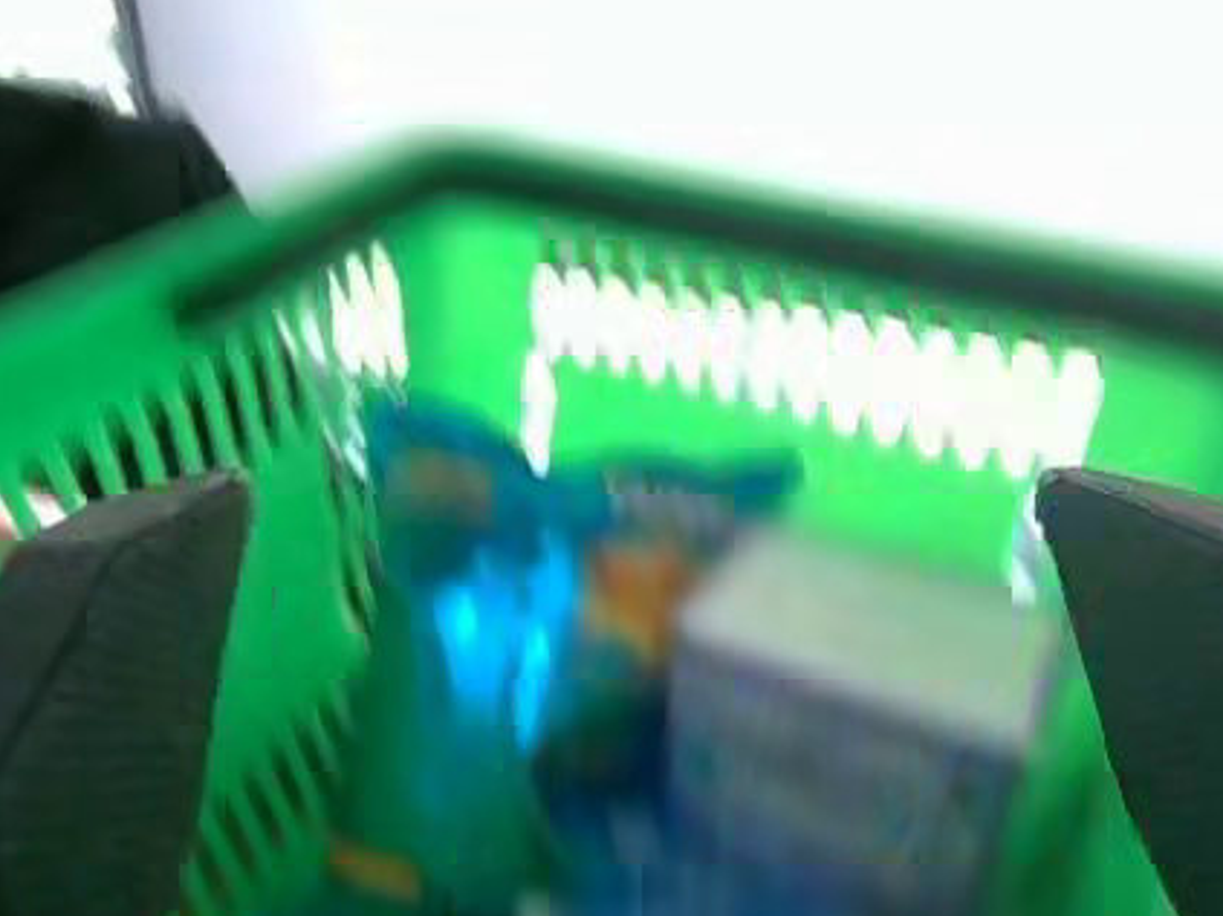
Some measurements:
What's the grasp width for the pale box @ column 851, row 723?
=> 7.4 centimeters
